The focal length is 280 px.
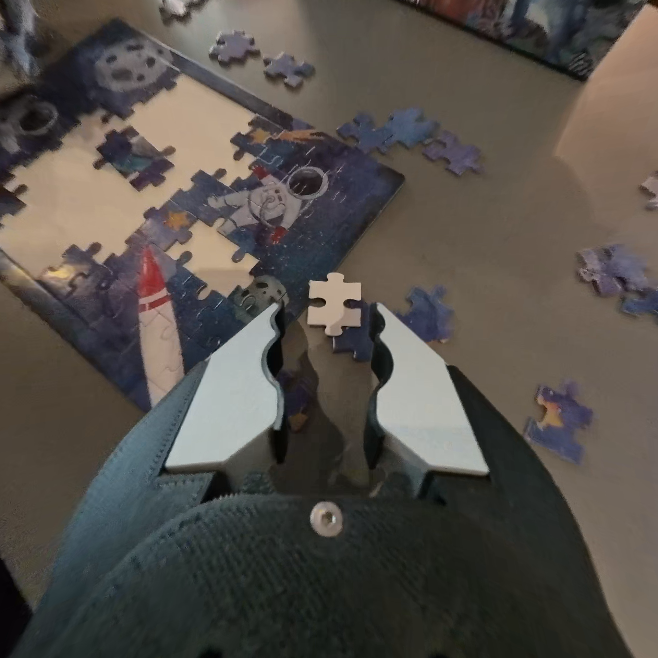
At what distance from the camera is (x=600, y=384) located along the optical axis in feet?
0.489

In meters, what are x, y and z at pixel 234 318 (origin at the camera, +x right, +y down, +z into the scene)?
(-0.056, -0.006, 0.166)

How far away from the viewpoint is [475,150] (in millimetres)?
194

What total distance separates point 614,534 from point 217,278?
246 millimetres

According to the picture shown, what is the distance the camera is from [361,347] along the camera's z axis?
15.9 centimetres

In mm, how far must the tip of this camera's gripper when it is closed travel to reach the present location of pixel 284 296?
32

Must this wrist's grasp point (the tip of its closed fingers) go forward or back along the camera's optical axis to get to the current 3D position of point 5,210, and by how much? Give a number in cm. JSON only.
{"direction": "forward", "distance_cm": 3.9}

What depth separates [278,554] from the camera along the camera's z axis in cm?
4.6

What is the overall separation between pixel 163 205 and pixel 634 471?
12.26 inches

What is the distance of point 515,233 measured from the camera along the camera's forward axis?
17.6 cm

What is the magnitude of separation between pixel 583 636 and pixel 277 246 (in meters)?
0.183

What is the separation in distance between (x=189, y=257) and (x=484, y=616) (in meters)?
0.198

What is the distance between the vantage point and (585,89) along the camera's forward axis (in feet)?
0.676

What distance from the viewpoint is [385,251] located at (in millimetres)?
175

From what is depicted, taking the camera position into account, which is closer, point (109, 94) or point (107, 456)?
point (107, 456)

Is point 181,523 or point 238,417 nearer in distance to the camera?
point 181,523

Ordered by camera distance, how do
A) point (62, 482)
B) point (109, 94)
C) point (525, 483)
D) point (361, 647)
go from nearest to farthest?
1. point (361, 647)
2. point (525, 483)
3. point (62, 482)
4. point (109, 94)

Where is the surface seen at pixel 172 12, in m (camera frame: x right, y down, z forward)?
(-0.138, -0.279, 0.243)

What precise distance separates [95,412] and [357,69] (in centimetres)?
30.3

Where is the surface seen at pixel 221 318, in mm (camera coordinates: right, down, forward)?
(-65, -6, 166)

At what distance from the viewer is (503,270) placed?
16.9 centimetres

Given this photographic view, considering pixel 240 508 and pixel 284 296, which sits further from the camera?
pixel 284 296

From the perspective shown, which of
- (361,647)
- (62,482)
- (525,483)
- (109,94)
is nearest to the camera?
(361,647)

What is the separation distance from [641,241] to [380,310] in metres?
0.183

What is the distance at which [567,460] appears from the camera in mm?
140

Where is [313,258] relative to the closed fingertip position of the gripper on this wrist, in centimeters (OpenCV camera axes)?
(-1.0, -3.0, 2.2)

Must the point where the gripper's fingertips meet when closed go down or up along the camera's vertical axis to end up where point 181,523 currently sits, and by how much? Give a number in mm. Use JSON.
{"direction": "down", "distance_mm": 49}
